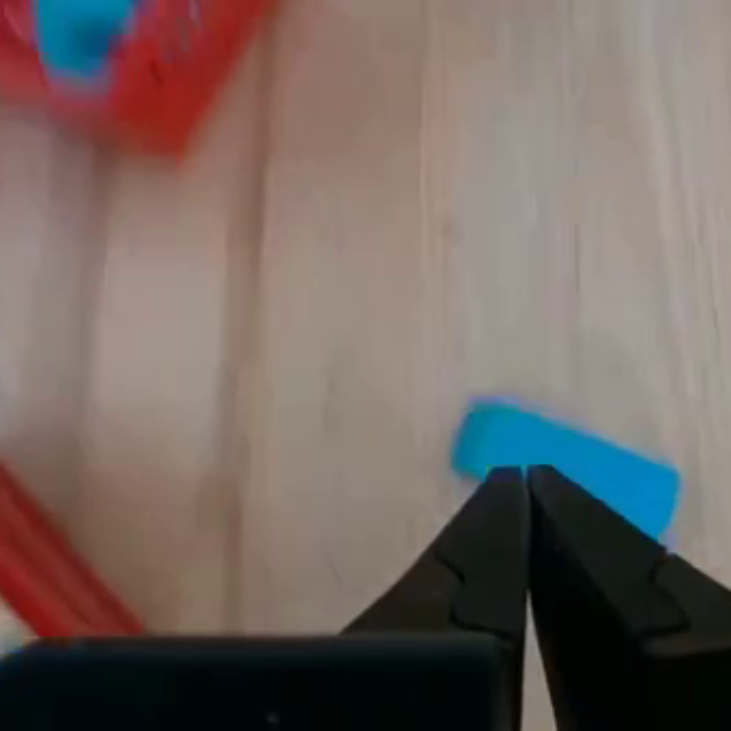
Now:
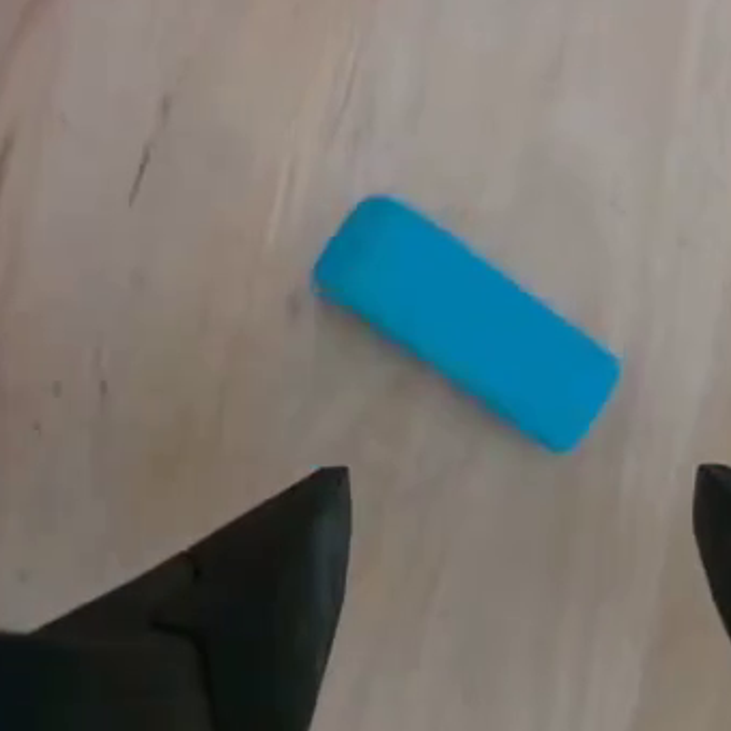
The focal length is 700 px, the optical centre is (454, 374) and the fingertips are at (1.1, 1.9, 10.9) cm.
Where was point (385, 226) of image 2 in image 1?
[495, 421]
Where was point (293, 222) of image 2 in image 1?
[431, 432]
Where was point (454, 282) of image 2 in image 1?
[548, 447]
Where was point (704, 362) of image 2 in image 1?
out of view
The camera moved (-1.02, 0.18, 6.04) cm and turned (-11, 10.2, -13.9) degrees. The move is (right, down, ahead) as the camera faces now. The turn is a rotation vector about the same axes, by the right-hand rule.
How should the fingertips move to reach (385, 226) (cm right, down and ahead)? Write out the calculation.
Match in image 1: (495, 421)
Lens distortion: small
With the camera's turn undone = (495, 421) rotated by (11, -10.2, 13.9) degrees = (374, 280)
Parallax in y = 280 - 226 = 54 px
Pixels from centre = 280 - 374 = -94 px
Depth = (focal length × move down - pixels from centre × move ahead) / parallax = (700 × 0.18 - (-94) × 6.04) / 54 = (126 - (-567.76)) / 54 = 693.76 / 54 = 12.8 cm
Right of the camera = (x - centre x) × depth / focal length = (385 - 454) × 12.8 / 700 = -1.3 cm
Down from the camera = (y - centre y) × depth / focal length = (226 - 374) × 12.8 / 700 = -2.7 cm
From the fingertips = (right, down, depth) - fingertips = (-1.3, -2.7, 12.8) - (1.1, 1.9, 10.9) = (-2.4, -4.6, 1.9) cm
Between the fingers? no
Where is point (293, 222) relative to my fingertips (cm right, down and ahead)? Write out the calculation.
Match in image 1: (431, 432)
Lens distortion: small
With the camera's turn undone = (431, 432) rotated by (11, -10.2, 13.9) degrees = (308, 275)
Parallax in y = 275 - 222 = 53 px
Pixels from centre = 275 - 374 = -99 px
Depth = (focal length × move down - pixels from centre × move ahead) / parallax = (700 × 0.18 - (-99) × 6.04) / 53 = (126 - (-597.96)) / 53 = 723.96 / 53 = 13.7 cm
Right of the camera = (x - centre x) × depth / focal length = (293 - 454) × 13.7 / 700 = -3.2 cm
Down from the camera = (y - centre y) × depth / focal length = (222 - 374) × 13.7 / 700 = -3.0 cm
From the fingertips = (right, down, depth) - fingertips = (-3.2, -3.0, 13.7) - (1.1, 1.9, 10.9) = (-4.3, -4.9, 2.8) cm
Between the fingers? no
